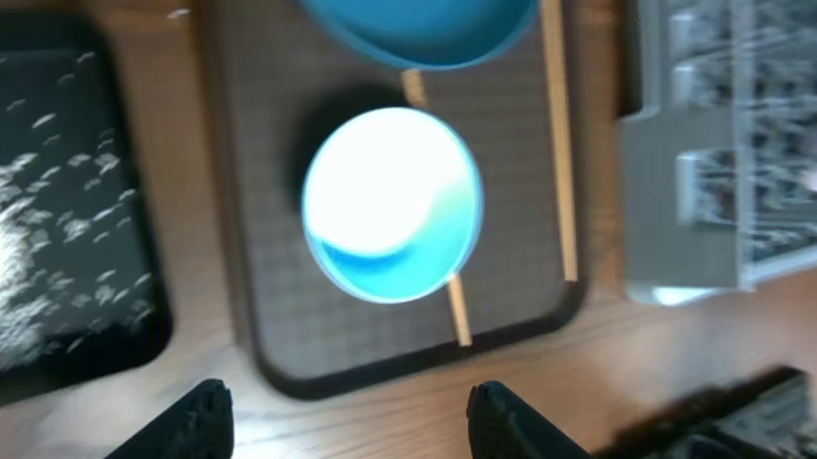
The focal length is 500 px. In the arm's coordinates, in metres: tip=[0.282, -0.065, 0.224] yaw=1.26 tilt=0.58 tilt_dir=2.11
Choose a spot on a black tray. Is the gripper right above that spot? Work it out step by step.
Black tray: pixel (32, 43)
Where the gripper would land: (198, 274)
Error right in the picture ~ -0.088 m
Error up in the picture ~ 0.130 m
Picture right, in the arm's axes = (cos(yaw), sin(yaw)) = (cos(1.26), sin(1.26)) = (0.306, 0.952)
Picture up, in the arm's axes = (-sin(yaw), cos(yaw)) = (-0.952, 0.306)
Move = error right * picture right + error up * picture up = -0.088 * (0.306, 0.952) + 0.130 * (-0.952, 0.306) = (-0.151, -0.044) m
New position = tip + move = (0.282, -0.065) + (-0.151, -0.044) = (0.131, -0.109) m
Distance to move = sqrt((-0.151)**2 + (-0.044)**2) = 0.157 m
Lined up (within 0.02 m)? 0.157 >= 0.02, so no
